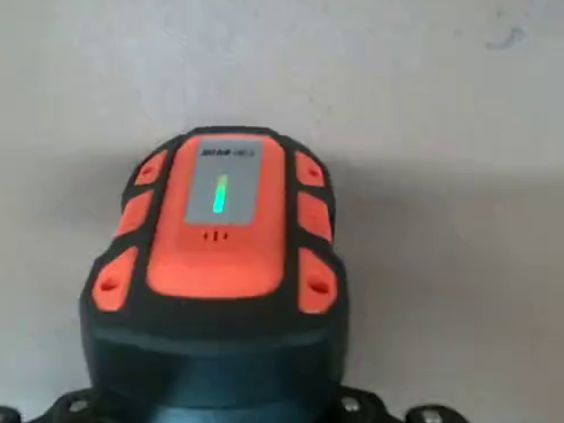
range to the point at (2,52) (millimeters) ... 167
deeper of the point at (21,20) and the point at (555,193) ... point at (555,193)
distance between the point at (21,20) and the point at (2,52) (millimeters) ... 15
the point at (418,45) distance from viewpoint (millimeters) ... 177
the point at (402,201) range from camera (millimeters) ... 190
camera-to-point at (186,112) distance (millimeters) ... 177
